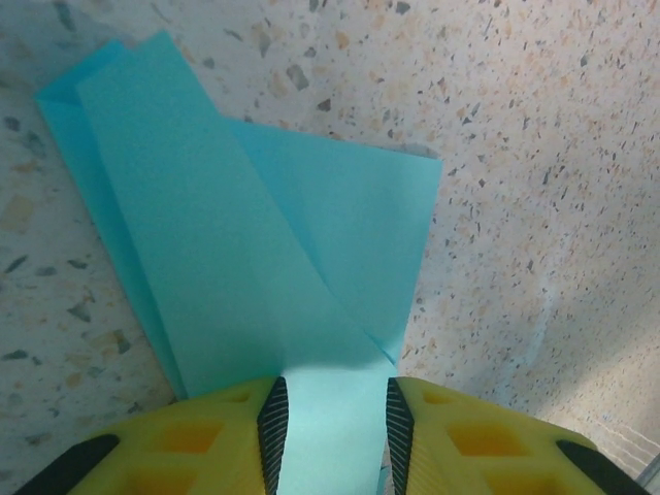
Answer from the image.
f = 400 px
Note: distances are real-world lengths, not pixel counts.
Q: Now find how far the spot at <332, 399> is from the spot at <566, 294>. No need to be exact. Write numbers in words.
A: Twelve centimetres
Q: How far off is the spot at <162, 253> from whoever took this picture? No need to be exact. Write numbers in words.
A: Seven centimetres
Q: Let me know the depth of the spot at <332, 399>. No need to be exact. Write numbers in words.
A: Ten centimetres
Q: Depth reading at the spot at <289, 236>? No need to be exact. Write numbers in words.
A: Eight centimetres
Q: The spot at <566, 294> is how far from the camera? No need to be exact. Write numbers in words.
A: Seventeen centimetres
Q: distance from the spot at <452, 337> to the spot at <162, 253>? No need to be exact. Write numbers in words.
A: Ten centimetres
